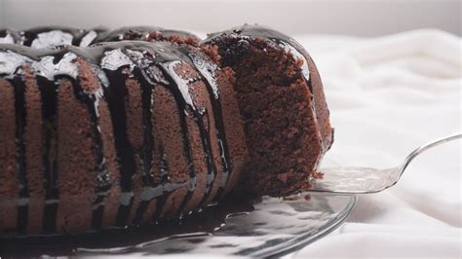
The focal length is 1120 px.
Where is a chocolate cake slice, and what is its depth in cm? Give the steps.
Location: (276, 107)
Edge pixels: (250, 25), (299, 189)
Size in the image = sqrt((299 - 250)^2 + (189 - 25)^2) = 171 px
Real size: about 8.5 cm
Depth = focal length * real size / size in the image = 1120 * 8.5 / 171 = 55.7 cm
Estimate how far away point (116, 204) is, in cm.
50.2
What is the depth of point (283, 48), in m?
0.55
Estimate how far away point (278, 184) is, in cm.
56.6
